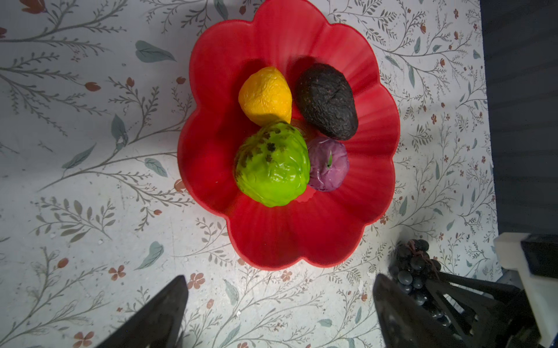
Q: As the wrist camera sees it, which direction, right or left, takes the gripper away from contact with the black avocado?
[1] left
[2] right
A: [1]
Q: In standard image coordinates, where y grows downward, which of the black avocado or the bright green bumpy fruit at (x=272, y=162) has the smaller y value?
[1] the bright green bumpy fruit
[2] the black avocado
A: [2]
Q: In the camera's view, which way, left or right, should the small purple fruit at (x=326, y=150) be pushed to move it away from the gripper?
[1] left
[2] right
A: [2]
